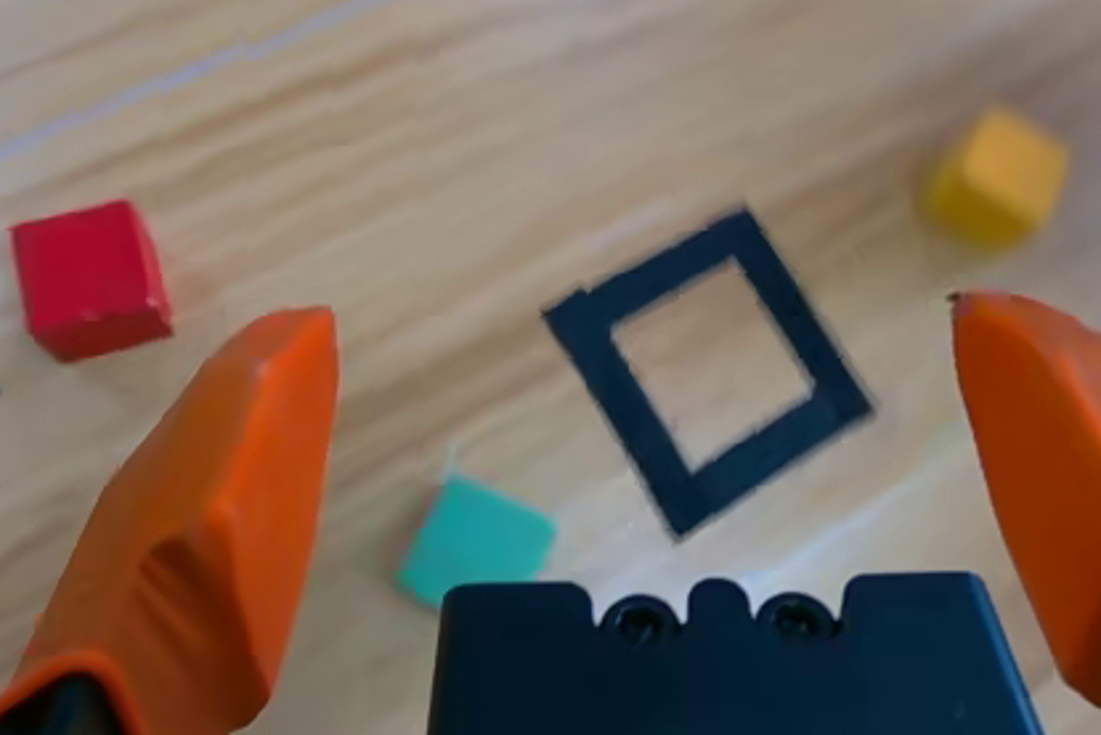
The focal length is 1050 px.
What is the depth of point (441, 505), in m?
0.343
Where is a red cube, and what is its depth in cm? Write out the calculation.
Position in the image: (88, 279)
Opposite edges: (73, 210), (107, 355)
Size in the image = √((107 - 73)² + (355 - 210)²) = 149 px
Actual size ≈ 5.3 cm
Distance = focal length · actual size / size in the image = 1050 · 5.3 / 149 = 37.3 cm
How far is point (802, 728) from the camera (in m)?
0.070
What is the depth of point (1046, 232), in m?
0.466
